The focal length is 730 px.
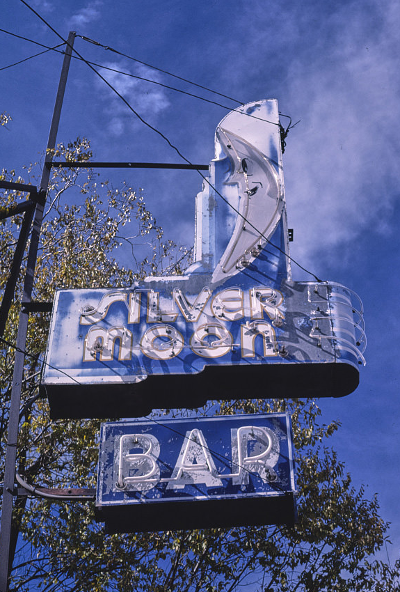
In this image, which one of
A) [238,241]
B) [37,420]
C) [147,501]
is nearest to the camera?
[147,501]

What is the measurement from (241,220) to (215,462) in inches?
141

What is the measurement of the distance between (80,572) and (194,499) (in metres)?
6.15

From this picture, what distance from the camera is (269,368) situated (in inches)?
354

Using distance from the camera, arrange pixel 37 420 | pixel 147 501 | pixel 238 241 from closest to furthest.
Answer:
1. pixel 147 501
2. pixel 238 241
3. pixel 37 420

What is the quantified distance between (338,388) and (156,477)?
2548mm

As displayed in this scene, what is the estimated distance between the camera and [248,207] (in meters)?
10.7

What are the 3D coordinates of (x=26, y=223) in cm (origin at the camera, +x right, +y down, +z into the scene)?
(-247, -103, 1031)

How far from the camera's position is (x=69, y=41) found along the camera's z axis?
1210 cm

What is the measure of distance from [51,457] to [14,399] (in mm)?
5685

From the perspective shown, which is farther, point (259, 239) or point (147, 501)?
point (259, 239)

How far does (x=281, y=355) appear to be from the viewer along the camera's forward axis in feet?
29.5

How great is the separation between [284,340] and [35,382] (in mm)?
7145

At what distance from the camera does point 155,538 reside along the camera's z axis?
1446cm

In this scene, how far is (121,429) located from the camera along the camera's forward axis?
9124mm

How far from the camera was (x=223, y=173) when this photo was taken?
1120 cm

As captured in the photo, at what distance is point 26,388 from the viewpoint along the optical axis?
14604 mm

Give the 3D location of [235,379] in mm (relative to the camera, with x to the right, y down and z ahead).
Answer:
(445, 1051, 9149)

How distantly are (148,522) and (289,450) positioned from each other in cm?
192

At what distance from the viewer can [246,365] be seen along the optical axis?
897cm

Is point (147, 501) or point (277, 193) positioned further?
point (277, 193)

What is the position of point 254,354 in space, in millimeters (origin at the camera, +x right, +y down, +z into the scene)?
(683, 721, 9061)
